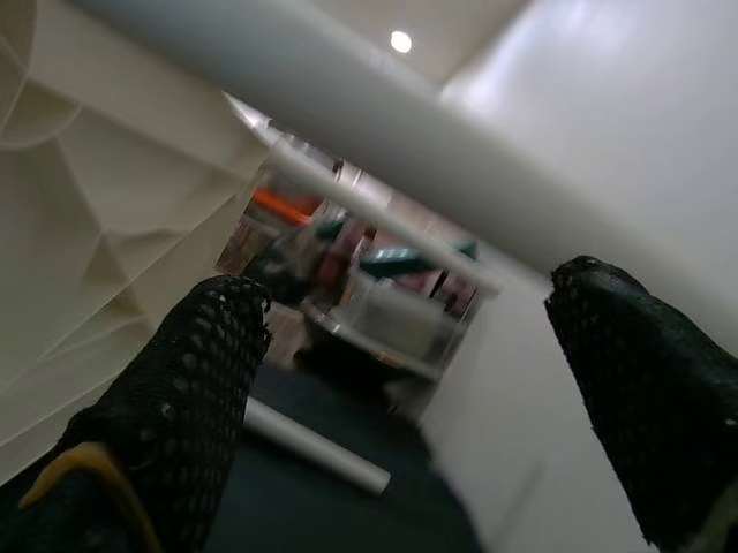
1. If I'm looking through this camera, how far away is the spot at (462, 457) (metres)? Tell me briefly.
Depth: 0.825 m.
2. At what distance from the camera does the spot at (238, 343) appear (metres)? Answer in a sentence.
Its depth is about 0.081 m.
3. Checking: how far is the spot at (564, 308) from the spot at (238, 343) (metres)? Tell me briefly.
About 0.062 m apart.
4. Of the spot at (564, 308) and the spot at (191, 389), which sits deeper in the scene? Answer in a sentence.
The spot at (564, 308) is farther.
